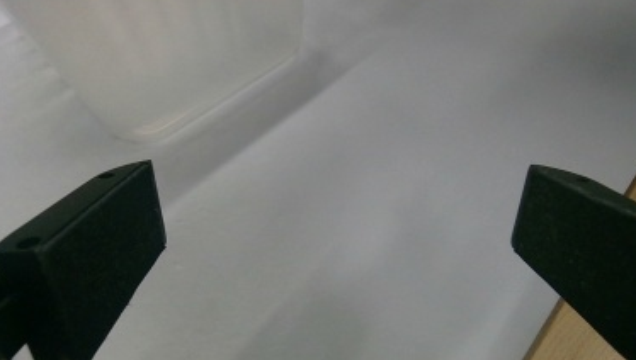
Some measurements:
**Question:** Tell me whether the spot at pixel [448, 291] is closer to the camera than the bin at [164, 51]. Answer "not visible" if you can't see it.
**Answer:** yes

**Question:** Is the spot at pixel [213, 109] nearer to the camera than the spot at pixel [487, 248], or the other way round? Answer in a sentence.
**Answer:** Comparing how far the spot at pixel [487, 248] and the spot at pixel [213, 109] are from the camera, the nearer is the spot at pixel [487, 248].

